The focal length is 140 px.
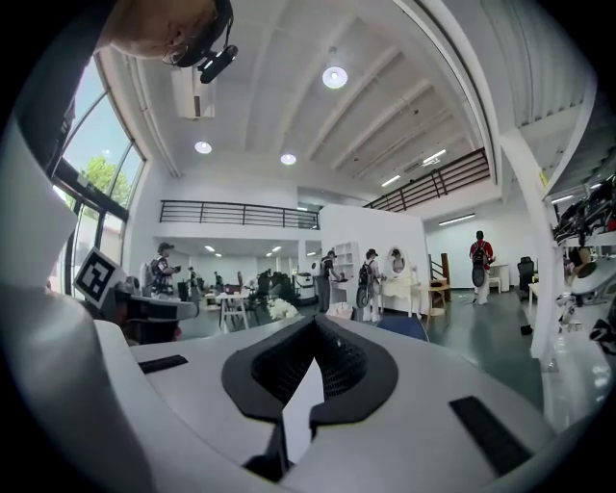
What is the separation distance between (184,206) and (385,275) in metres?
6.184

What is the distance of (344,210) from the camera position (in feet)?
14.734

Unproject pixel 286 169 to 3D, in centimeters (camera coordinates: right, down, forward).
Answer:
(-117.9, -319.7, 573.3)

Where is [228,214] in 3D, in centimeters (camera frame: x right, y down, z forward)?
(-287.2, -104.0, 443.4)

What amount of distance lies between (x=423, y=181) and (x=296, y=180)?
472.8cm

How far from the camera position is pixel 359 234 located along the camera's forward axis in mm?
3871

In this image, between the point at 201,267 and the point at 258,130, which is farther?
the point at 201,267

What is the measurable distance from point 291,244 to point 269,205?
66.43 inches

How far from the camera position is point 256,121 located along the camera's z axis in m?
3.864

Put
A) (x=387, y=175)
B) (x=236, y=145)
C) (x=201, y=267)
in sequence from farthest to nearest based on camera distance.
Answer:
(x=387, y=175) → (x=201, y=267) → (x=236, y=145)

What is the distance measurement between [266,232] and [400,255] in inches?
159.31

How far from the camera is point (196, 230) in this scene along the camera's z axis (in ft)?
12.748

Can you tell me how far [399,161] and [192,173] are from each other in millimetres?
8954

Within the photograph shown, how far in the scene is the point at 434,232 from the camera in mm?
4050

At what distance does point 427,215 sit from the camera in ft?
11.218

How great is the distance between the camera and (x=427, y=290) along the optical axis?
6.545 ft

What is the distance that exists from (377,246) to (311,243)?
9.421ft

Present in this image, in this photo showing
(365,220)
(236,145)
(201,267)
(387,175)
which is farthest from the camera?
(387,175)

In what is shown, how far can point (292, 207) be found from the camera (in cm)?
558.0

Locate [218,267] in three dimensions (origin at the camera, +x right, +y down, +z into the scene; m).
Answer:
(-4.609, 1.068, 6.296)

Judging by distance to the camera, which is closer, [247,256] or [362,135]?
[362,135]

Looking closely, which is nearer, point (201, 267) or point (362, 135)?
point (362, 135)

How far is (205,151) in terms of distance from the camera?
3360 mm
